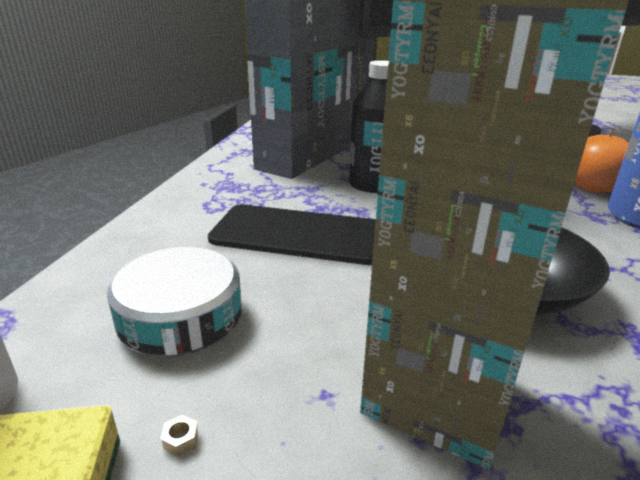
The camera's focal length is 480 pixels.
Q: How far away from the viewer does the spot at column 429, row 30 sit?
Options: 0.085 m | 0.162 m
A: 0.162 m
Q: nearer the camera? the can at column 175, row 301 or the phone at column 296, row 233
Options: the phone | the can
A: the can
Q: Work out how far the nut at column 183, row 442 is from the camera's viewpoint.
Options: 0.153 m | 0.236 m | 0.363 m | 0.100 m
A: 0.236 m
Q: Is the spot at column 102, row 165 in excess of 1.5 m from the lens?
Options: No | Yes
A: Yes
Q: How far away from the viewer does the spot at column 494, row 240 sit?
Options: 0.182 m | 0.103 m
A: 0.182 m
